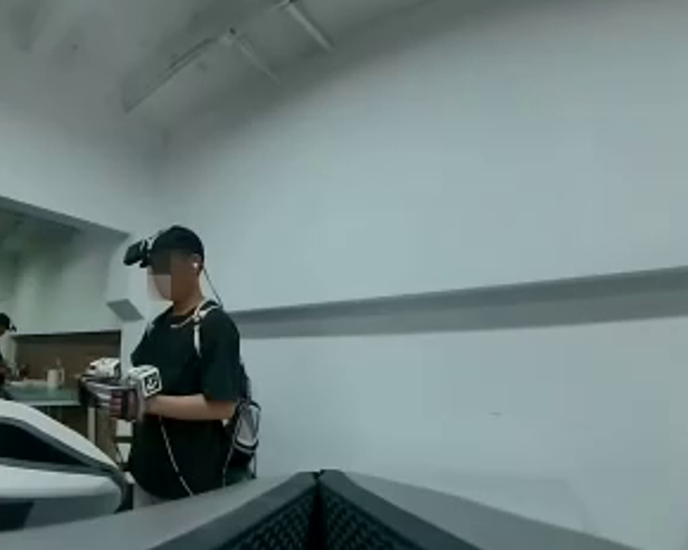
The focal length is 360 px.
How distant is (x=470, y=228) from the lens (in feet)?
4.26

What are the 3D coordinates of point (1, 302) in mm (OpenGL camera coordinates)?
(-5253, -329, -4165)

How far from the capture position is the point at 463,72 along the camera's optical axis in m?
1.43

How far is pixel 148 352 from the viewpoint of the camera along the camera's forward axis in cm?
110.2

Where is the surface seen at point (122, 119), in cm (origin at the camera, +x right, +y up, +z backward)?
(-154.3, 111.9, -217.6)

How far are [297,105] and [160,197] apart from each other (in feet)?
4.12

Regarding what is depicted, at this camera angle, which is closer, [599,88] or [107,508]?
[107,508]

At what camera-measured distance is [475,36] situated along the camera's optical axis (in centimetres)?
142.8

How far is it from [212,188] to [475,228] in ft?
5.14

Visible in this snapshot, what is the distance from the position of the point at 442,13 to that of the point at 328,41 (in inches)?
24.46

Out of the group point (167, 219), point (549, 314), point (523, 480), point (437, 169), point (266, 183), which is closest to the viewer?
point (523, 480)

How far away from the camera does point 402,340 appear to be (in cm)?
147.9

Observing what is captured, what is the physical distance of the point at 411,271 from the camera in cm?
138.1

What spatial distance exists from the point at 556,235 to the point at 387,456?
1088mm

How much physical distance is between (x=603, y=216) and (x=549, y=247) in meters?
0.22

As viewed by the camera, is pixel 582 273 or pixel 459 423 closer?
pixel 582 273

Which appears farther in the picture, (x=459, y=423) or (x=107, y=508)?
(x=459, y=423)

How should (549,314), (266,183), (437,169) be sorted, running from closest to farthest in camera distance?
(549,314)
(437,169)
(266,183)

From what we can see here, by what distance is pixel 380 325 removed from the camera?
60.67 inches

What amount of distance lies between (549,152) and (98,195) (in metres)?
2.49

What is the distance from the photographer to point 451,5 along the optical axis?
4.982 feet

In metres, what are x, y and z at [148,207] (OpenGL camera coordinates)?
(-1.391, 0.500, -2.344)

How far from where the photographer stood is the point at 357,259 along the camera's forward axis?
4.957 feet
